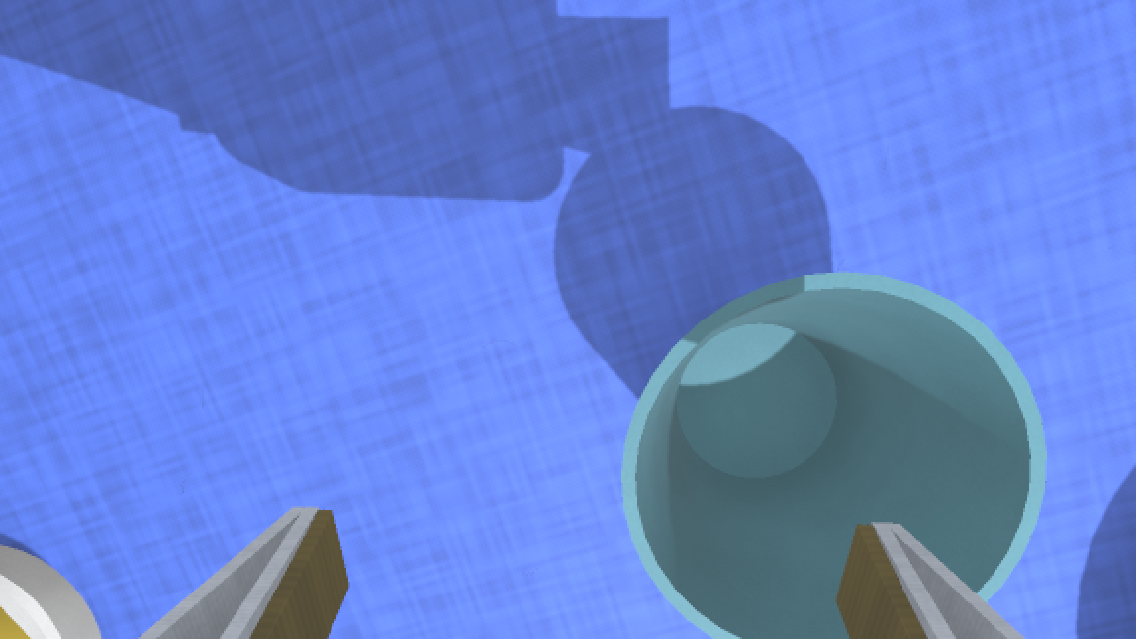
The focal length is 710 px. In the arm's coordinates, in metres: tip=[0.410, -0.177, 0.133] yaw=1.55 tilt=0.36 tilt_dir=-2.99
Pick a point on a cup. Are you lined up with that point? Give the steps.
Cup: pixel (826, 456)
Where the gripper would land: (626, 382)
Gap right in the picture ≈ 0.067 m
Gap up in the picture ≈ -0.021 m
Picture right, in the arm's axes = (cos(yaw), sin(yaw)) = (cos(1.55), sin(1.55)) = (0.021, 1.000)
Picture up, in the arm's axes = (-sin(yaw), cos(yaw)) = (-1.000, 0.021)
Move = gap right × picture right + gap up × picture up = 0.067 × (0.021, 1.000) + (-0.021) × (-1.000, 0.021) = (0.022, 0.067) m
Goal = tip + move = (0.410, -0.177) + (0.022, 0.067) = (0.432, -0.110) m
Distance to move = √(0.022² + 0.067²) = 0.071 m
Lined up (within 0.02 m)? 0.071 ≥ 0.02, so no
